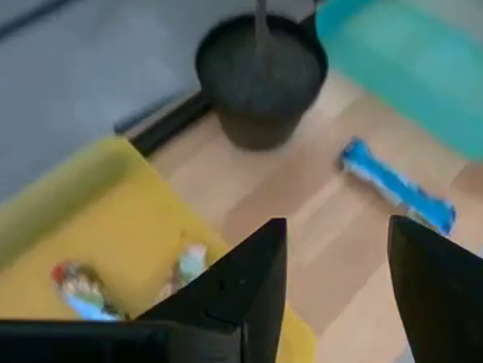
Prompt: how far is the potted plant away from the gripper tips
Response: 29.5 cm

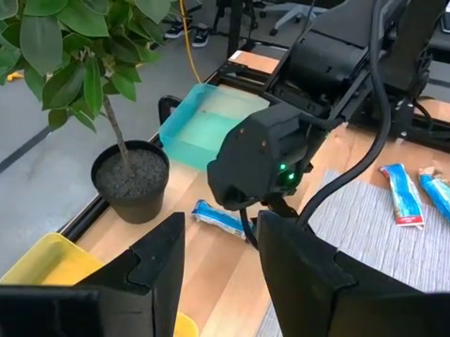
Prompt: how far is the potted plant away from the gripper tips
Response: 18.8 cm

